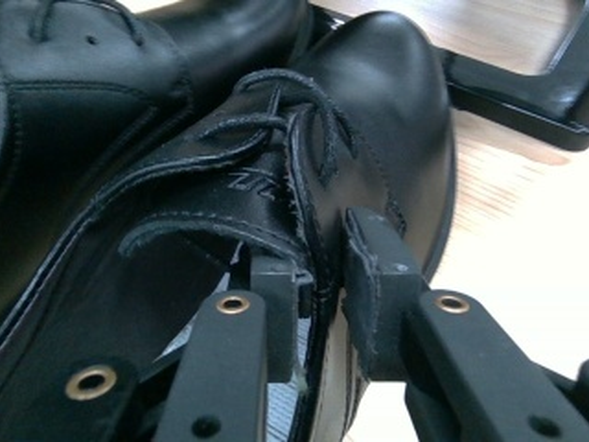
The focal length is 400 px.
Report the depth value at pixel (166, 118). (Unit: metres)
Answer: 0.159
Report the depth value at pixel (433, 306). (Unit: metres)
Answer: 0.070
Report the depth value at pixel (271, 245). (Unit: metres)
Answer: 0.084
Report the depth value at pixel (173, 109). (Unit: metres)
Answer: 0.161
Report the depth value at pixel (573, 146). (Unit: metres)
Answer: 0.209
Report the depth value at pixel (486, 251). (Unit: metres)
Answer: 0.184
